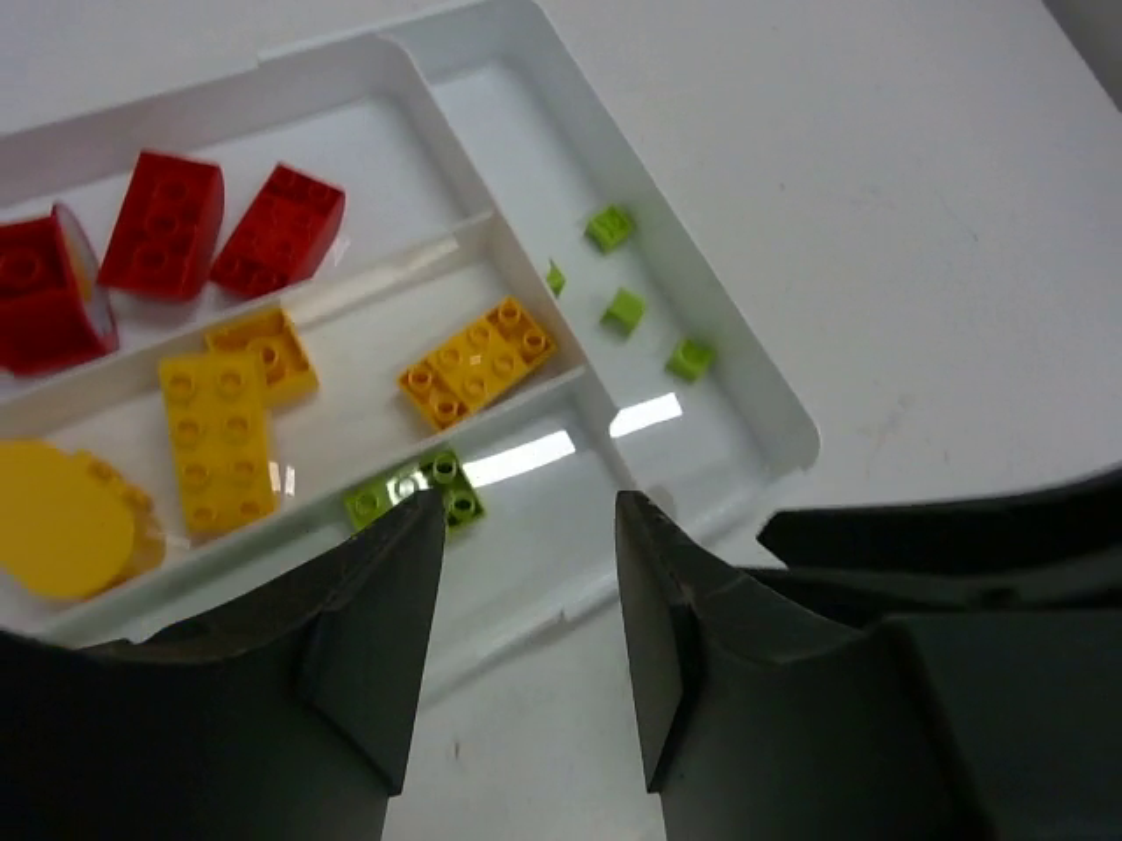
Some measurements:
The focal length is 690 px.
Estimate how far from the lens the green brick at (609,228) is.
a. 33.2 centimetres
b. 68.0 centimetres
a. 33.2 centimetres
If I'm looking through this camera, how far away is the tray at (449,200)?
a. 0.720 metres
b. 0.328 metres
b. 0.328 metres
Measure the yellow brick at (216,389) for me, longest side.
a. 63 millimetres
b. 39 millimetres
a. 63 millimetres
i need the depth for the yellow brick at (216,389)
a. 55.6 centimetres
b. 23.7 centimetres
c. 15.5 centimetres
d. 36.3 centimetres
b. 23.7 centimetres
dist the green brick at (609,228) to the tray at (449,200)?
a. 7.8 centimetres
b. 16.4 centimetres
a. 7.8 centimetres
